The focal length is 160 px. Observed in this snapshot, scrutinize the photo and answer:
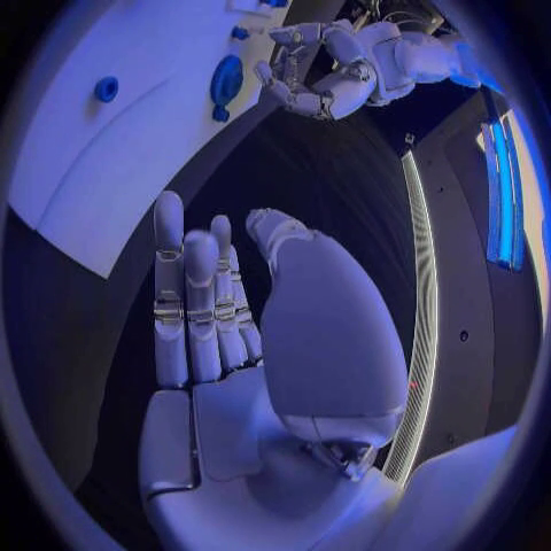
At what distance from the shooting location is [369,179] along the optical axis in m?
1.144

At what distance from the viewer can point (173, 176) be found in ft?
0.536

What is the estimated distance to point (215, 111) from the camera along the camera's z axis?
161 millimetres

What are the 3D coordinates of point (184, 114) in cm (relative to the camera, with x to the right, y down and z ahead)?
(-9.7, -14.2, 11.9)

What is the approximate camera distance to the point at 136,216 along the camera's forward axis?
0.127m

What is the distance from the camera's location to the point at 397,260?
1178 mm

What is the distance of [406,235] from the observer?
1.368 meters

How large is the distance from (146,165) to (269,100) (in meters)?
0.366

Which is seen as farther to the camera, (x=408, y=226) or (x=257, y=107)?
(x=408, y=226)

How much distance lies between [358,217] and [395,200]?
0.945 meters

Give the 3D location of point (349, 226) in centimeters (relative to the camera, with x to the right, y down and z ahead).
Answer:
(50.6, -24.9, 92.1)

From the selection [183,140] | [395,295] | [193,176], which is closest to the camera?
[183,140]

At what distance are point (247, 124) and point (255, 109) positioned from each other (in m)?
0.035

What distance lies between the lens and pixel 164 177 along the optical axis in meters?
0.147

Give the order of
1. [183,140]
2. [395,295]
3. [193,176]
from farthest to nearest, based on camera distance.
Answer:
[395,295], [193,176], [183,140]

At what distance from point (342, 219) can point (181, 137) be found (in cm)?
95.3

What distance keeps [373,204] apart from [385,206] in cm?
25.0

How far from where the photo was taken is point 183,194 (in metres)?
0.212

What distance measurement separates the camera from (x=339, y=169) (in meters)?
0.970

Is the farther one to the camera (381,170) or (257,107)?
(381,170)

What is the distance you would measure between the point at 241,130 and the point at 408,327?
1.811 m

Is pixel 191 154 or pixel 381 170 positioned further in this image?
pixel 381 170

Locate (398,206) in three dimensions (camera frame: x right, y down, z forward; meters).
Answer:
(1.481, -0.639, 1.383)
